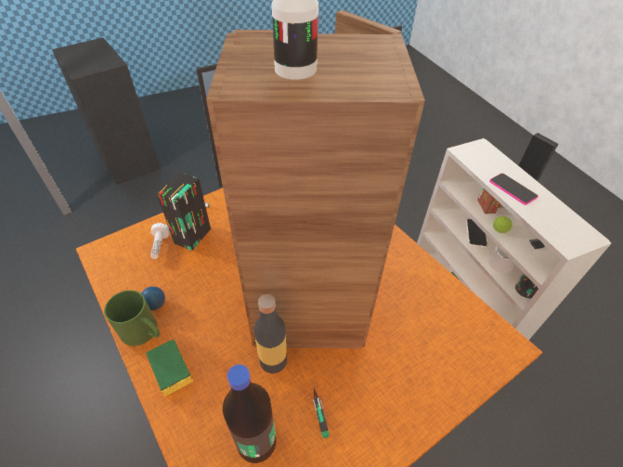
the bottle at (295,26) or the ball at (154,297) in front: The bottle
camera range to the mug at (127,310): 93 cm
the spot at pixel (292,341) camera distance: 89 cm
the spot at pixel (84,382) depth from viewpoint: 167 cm
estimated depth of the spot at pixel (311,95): 49 cm
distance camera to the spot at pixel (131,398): 162 cm
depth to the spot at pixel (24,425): 154 cm
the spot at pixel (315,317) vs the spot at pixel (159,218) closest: The spot at pixel (315,317)
